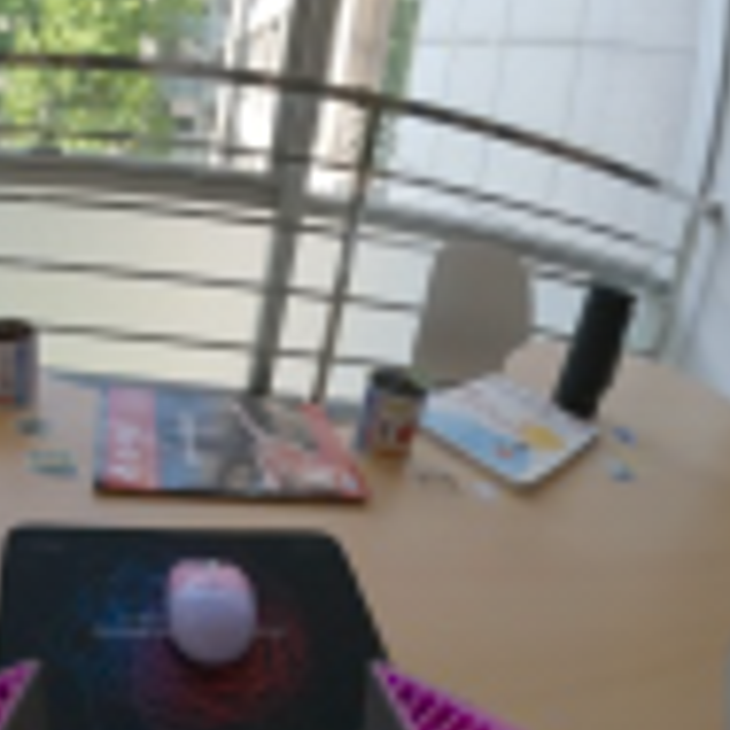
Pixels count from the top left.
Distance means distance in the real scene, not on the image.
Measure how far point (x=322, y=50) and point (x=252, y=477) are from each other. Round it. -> 1.6 m
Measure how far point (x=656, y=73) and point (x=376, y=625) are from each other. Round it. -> 2.8 m
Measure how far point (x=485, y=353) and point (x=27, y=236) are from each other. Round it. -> 1.4 m
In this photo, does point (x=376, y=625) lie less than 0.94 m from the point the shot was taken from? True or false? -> true
